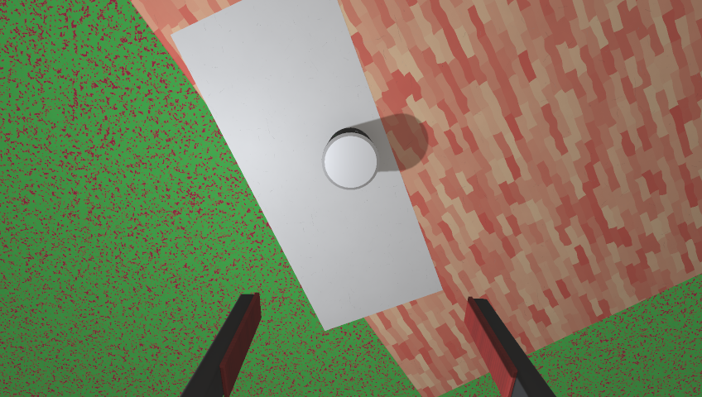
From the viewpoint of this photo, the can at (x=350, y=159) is 376 mm away.
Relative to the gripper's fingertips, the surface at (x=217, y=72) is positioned 205 mm left, 120 mm up and 380 mm forward.
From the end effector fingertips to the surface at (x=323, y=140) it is 382 mm.
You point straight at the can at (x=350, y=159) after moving 5 mm left and 10 mm up.
